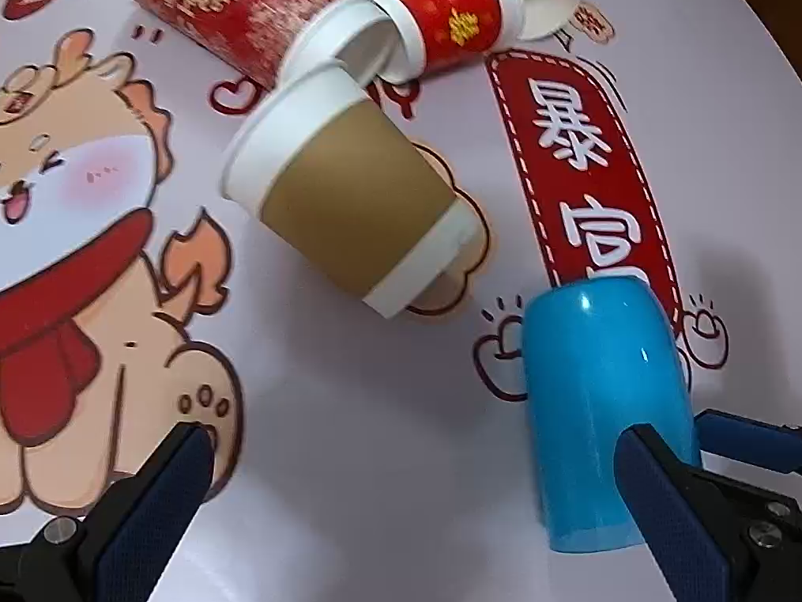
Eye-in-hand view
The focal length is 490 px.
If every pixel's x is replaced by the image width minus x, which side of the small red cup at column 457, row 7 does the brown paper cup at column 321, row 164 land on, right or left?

right

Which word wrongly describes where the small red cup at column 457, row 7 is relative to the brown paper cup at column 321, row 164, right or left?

left

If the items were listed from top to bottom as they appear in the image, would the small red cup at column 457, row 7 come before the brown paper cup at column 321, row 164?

yes

